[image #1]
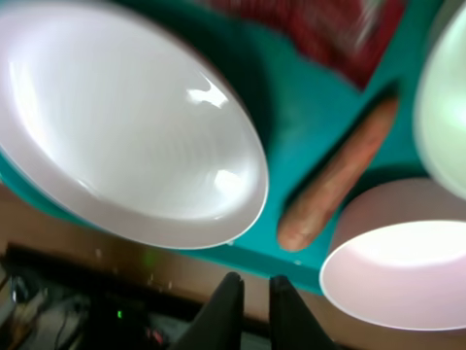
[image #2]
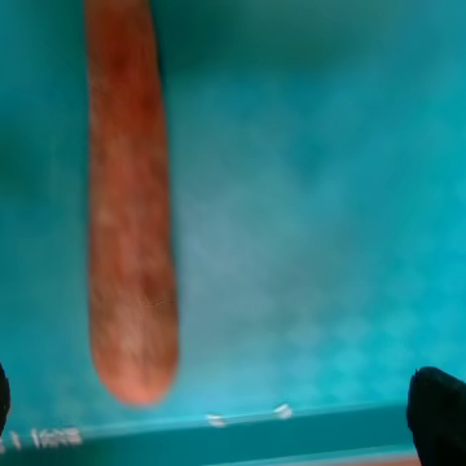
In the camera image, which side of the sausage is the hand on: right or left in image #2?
right

